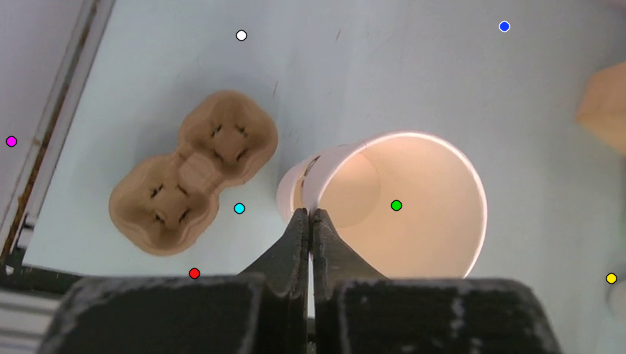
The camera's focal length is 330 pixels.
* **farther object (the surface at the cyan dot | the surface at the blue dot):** surface at the blue dot
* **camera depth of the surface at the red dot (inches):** 18.0
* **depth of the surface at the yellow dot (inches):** 24.5
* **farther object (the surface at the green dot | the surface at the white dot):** surface at the white dot
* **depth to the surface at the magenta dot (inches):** 16.8
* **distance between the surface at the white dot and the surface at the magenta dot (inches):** 13.2
